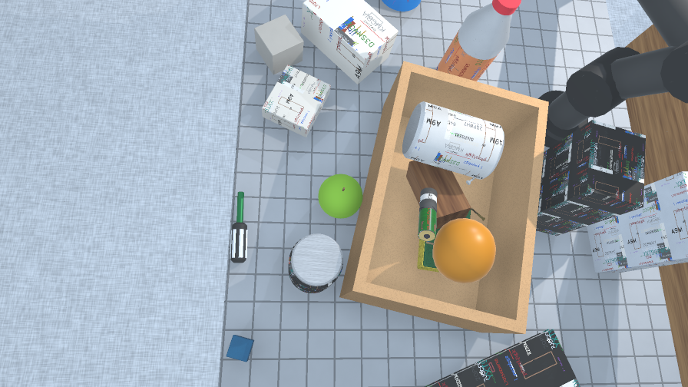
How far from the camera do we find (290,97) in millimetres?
643

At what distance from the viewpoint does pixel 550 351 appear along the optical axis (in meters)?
0.605

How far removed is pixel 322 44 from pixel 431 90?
7.61 inches

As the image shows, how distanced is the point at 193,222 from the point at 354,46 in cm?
85.1

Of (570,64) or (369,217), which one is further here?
(570,64)

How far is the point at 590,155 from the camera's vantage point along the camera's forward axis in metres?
0.514

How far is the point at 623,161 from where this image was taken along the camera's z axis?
517mm

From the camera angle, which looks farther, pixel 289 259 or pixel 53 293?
pixel 53 293

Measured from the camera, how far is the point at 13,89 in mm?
1336

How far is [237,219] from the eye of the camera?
0.598m

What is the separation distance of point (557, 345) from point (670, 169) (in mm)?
565

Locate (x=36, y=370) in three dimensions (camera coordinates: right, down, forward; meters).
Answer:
(-0.784, 0.451, 1.138)

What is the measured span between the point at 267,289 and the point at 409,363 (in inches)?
8.33

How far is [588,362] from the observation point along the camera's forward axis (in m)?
0.619

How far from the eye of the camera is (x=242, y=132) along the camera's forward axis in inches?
25.55

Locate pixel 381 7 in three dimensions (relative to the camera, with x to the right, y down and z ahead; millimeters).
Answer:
(62, -310, 743)

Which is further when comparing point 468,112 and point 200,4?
point 200,4

